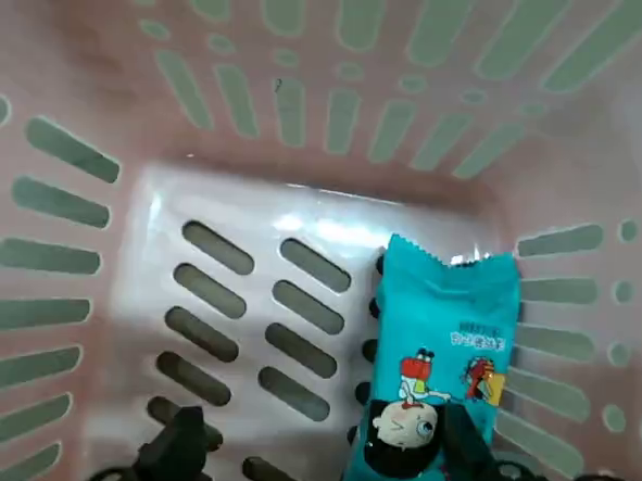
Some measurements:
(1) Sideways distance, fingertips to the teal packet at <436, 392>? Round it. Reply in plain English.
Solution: The lateral shift required before the jaws line up with the teal packet at <436, 392> is 0.04 m right.
